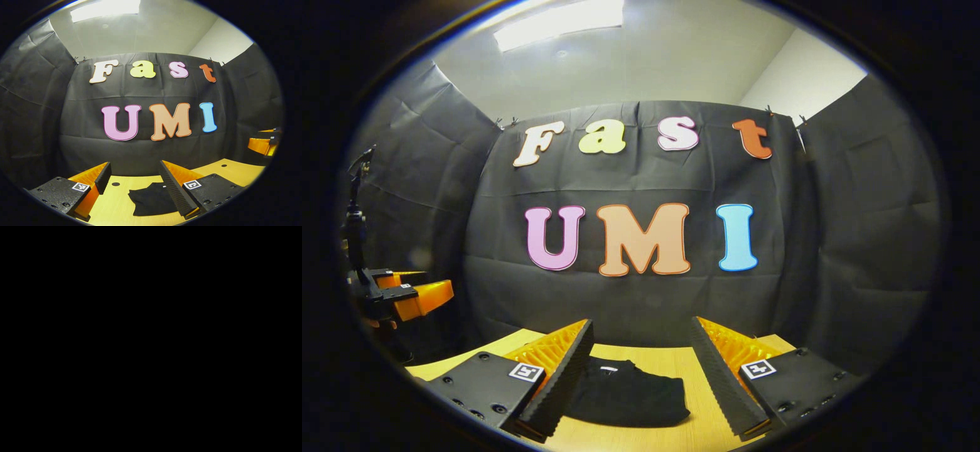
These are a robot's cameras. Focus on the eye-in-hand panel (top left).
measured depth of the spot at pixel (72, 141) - 56.6 centimetres
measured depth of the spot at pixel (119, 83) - 76.6 centimetres
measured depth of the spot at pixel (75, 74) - 74.0 centimetres
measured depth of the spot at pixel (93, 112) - 67.4 centimetres
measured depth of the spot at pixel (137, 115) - 69.7 centimetres
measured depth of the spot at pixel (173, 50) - 187.3 centimetres
